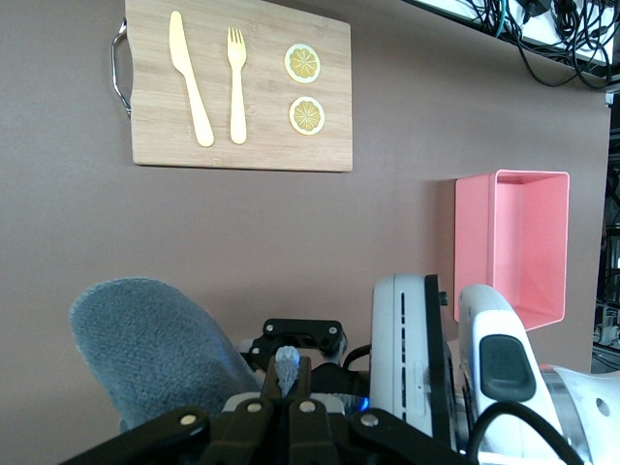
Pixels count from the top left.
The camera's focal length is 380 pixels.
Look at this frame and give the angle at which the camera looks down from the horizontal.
approx. 61°

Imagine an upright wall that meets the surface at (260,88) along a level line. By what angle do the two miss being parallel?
approx. 87°

